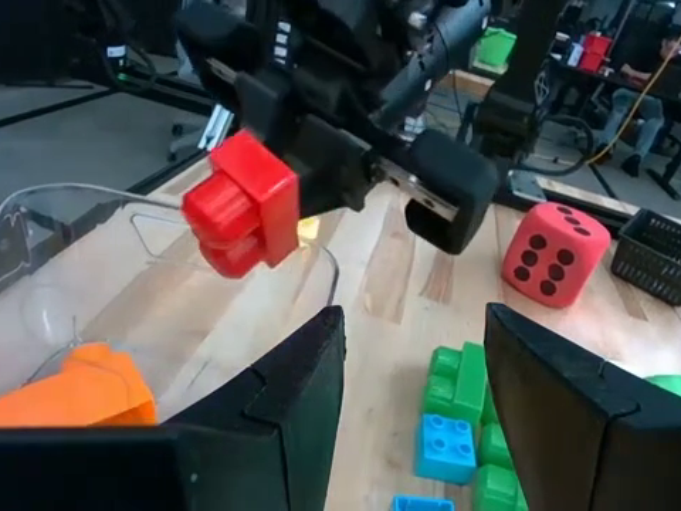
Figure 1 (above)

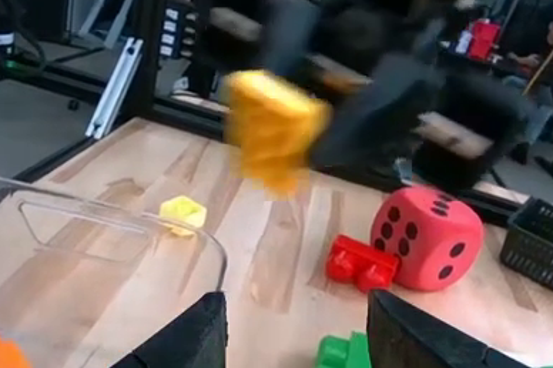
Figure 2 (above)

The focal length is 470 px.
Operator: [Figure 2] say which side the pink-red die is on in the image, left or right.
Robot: right
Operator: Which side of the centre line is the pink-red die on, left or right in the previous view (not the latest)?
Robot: right
